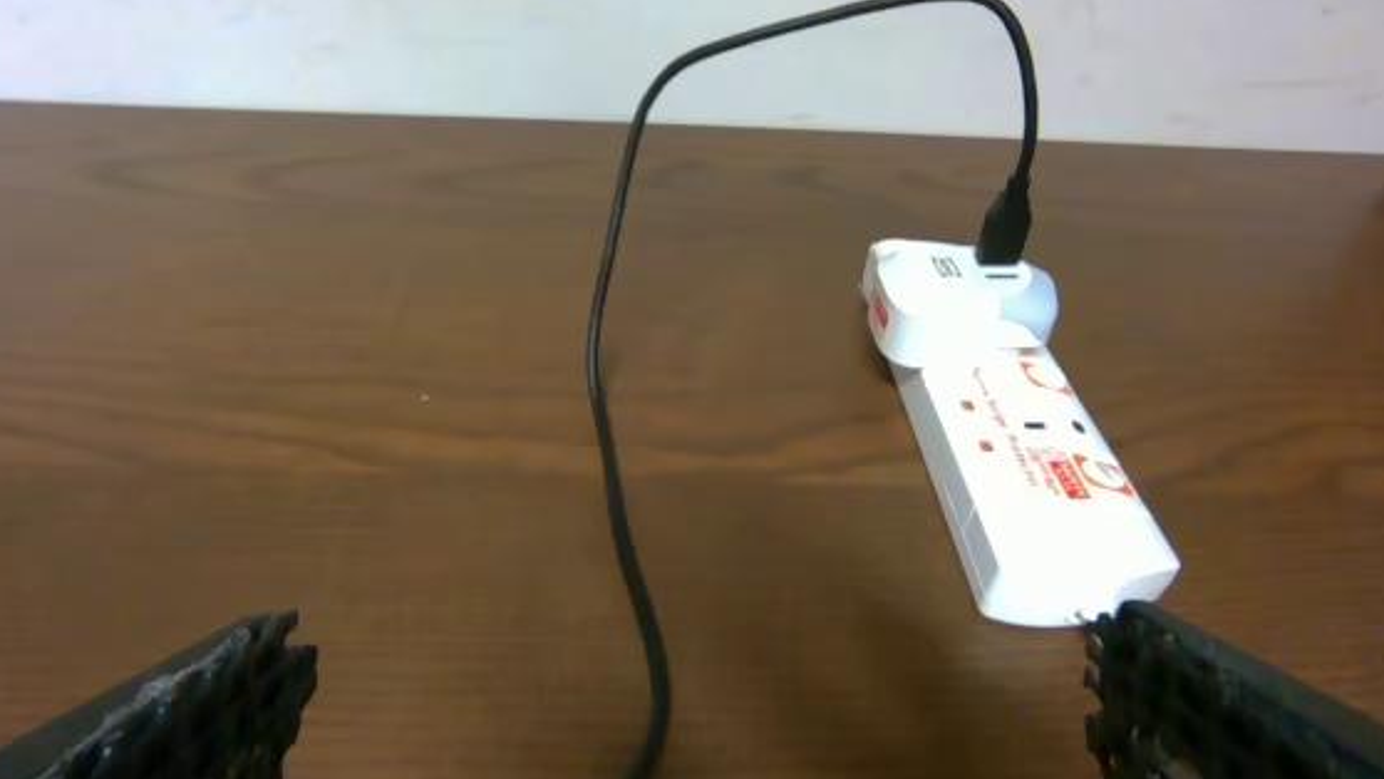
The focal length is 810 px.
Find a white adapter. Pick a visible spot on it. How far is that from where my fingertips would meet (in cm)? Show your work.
Where the fingertips would meet: pixel (677, 688), depth ≈ 9.5 cm
White adapter: pixel (1065, 549), depth ≈ 25.3 cm
Ahead = object depth - fingertip depth = 25.3 - 9.5 = 15.8 cm
Right of the fingertips ≈ 12.2 cm
Down from the fingertips ≈ 1.5 cm
Straight-line distance = √(ahead² + right² + down²) = √(15.8² + 12.2² + 1.5²) = 20.0 cm
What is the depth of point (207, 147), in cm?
53.3
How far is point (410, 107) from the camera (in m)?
0.567
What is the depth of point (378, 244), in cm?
43.9
